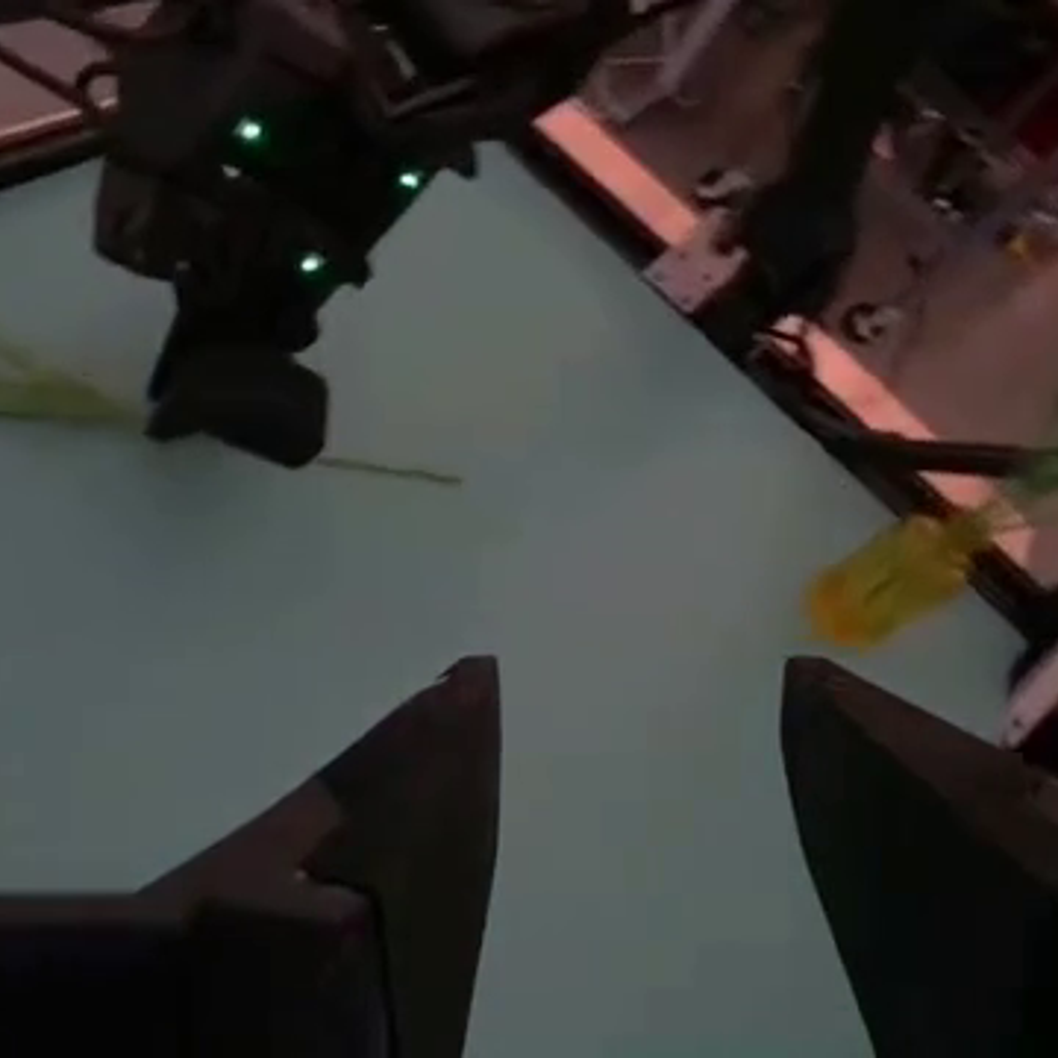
The camera defines the axes x right, y down, z forward. What's the position of the yellow vase relative to it in meters? (0.238, 0.025, 0.661)
